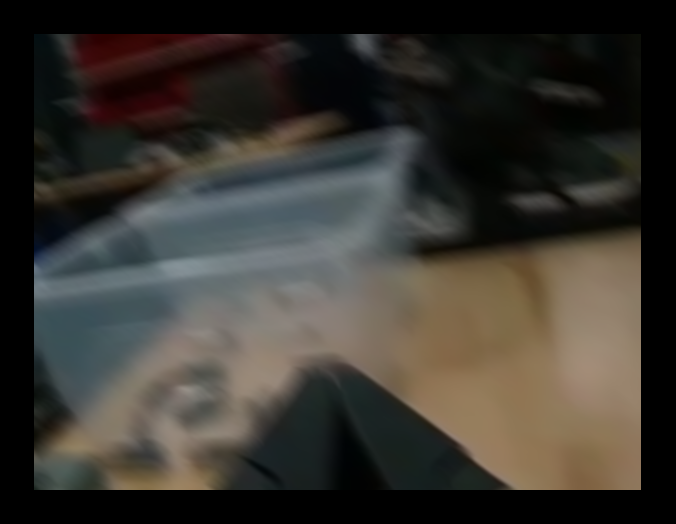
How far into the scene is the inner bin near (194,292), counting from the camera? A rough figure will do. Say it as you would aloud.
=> forty centimetres
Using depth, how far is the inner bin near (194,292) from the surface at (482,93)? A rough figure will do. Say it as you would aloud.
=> twenty-eight centimetres
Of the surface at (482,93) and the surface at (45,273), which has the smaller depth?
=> the surface at (45,273)
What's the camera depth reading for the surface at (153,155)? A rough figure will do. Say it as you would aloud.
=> two hundred seventy-five centimetres
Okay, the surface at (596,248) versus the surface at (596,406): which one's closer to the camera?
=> the surface at (596,406)
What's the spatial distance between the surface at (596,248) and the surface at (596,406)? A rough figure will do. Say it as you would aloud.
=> twenty-nine centimetres
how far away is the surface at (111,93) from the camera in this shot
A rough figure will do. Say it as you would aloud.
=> three hundred fifty centimetres
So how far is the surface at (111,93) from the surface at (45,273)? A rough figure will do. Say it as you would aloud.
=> three hundred thirty-four centimetres
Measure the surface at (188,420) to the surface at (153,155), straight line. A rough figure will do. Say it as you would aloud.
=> two hundred forty-seven centimetres
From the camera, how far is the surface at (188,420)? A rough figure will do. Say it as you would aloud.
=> forty-four centimetres
